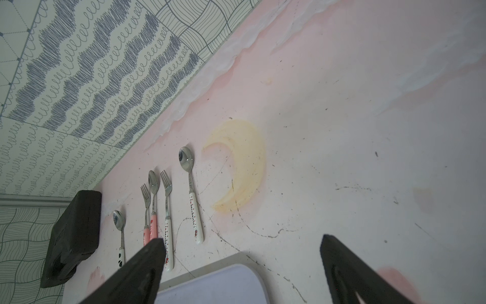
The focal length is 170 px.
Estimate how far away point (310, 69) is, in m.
0.251
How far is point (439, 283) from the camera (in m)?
0.132
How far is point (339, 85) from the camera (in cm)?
21.9
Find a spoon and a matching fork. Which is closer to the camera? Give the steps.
Spoon: pixel (186, 159), depth ~ 34.5 cm
Matching fork: pixel (166, 181), depth ~ 38.7 cm
Comparison: 34.5 < 38.7
Closer to the camera: spoon
